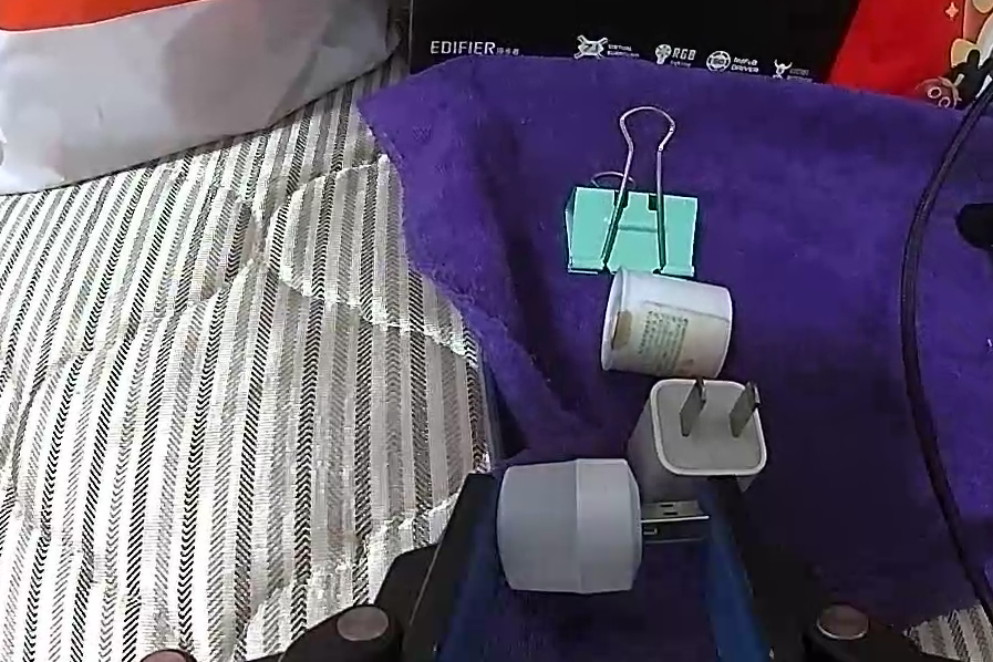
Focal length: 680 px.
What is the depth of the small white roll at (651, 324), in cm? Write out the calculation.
Physical size ≈ 3.4 cm
Opposite edges: (605, 318), (731, 336)
Apparent size = √((731 − 605)² + (336 − 318)²) = 127 px
Depth = focal length × physical size / apparent size = 680 × 3.4 / 127 = 18.2 cm
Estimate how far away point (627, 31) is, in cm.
28.5
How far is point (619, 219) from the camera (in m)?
0.216
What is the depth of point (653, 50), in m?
0.296
